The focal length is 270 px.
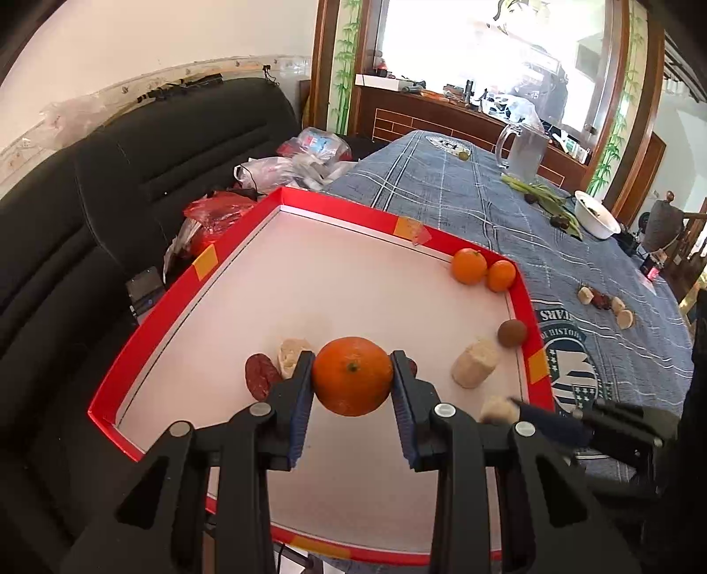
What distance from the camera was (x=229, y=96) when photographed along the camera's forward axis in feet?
2.476

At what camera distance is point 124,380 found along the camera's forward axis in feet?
0.360

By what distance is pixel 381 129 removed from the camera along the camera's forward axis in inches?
45.73

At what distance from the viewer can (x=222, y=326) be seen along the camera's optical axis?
0.548ft

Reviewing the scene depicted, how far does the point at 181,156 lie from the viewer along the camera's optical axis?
66.0cm

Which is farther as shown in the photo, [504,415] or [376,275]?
[376,275]

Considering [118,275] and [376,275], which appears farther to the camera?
[118,275]

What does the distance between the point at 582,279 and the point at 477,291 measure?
0.227 meters

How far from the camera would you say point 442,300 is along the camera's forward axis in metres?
0.221

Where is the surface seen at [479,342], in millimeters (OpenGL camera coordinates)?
(83, -33, -160)

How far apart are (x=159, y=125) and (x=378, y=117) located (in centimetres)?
97.6

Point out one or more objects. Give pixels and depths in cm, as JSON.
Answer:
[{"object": "red tray", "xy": [522, 294], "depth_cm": 21.8}, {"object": "red date", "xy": [261, 375], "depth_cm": 13.1}]

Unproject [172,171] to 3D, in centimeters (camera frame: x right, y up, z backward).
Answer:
(-54.4, 36.8, -64.1)

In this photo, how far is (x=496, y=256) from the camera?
0.245 metres

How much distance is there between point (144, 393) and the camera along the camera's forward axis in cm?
12.1

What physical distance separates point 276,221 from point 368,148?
39.16 inches

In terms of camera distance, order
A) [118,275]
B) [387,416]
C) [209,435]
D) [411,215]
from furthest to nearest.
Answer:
[118,275] → [411,215] → [387,416] → [209,435]

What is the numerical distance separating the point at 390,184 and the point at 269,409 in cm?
35.9
